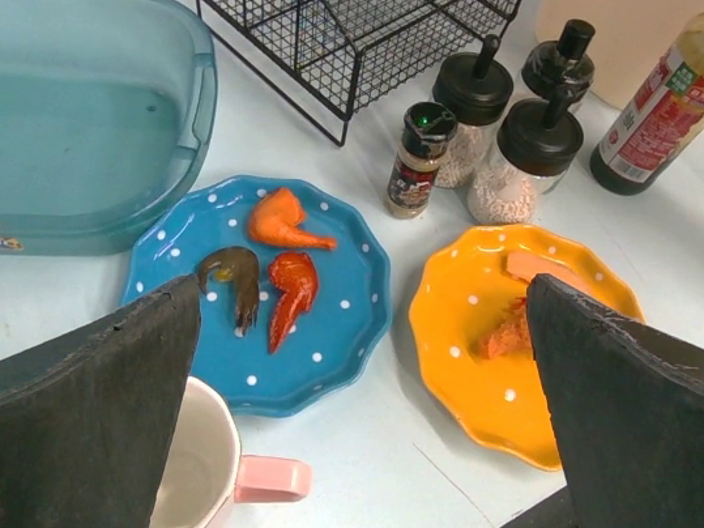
Question: what is distance of the orange plate near x=477, y=390 to the camera
Answer: ~41.2 centimeters.

Question: Looking down from my wrist, is the orange plate near x=477, y=390 off to my left? (Y/N)
Answer: N.

Question: Tell me how far into the scene the pink handle near x=274, y=478 sits, measured from the camera.
Answer: ~27.9 centimeters.

Question: How long is a straight line from the fingertips to the blue plate near x=268, y=285?
Answer: ~29.6 centimeters.

